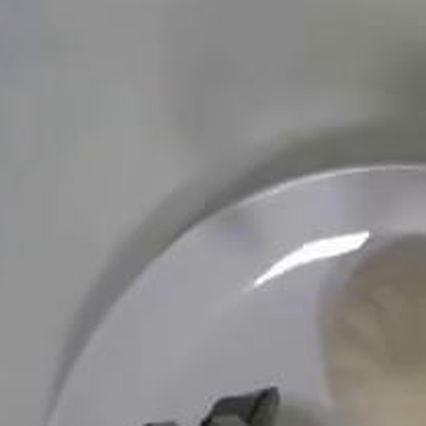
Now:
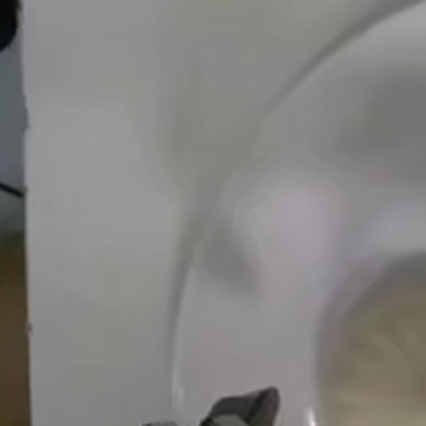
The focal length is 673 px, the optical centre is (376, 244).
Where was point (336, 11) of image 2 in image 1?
[212, 172]
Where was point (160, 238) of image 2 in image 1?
[35, 374]
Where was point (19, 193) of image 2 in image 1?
out of view
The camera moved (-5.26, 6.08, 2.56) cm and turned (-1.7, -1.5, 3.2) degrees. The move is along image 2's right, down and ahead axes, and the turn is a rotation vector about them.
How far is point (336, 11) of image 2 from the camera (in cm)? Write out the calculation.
In image 1: (212, 172)
Lens distortion: small
Corrected for the turn = (212, 172) rotated by (1.7, 1.5, -3.2) degrees = (226, 161)
Shift in y = 161 - 11 = 150 px
Pixels from centre = 161 - 244 = -83 px
Depth = (focal length * move down - pixels from centre * move ahead) / shift = (673 * 6.08 - (-83) * 2.56) / 150 = (4091.84 - (-212.48)) / 150 = 4304.32 / 150 = 28.7 cm
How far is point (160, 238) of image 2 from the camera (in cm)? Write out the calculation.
In image 1: (35, 374)
Lens distortion: small
Corrected for the turn = (35, 374) rotated by (1.7, 1.5, -3.2) degrees = (66, 370)
Shift in y = 370 - 238 = 132 px
Pixels from centre = 370 - 244 = 126 px
Depth = (focal length * move down - pixels from centre * move ahead) / shift = (673 * 6.08 - 126 * 2.56) / 132 = (4091.84 - 322.56) / 132 = 3769.28 / 132 = 28.6 cm
